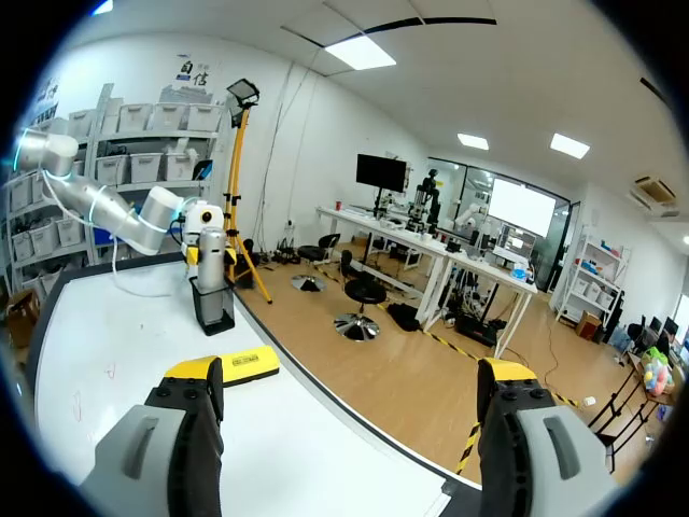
the eraser at (237, 363) → the probe at (209, 260) length: 0.18 meters
point (198, 259) to point (394, 313) dist: 1.93 meters
the probe at (209, 260) depth from viewpoint: 0.34 meters
the eraser at (237, 363) depth estimate: 0.30 meters
point (348, 74) distance from viewpoint: 2.36 meters
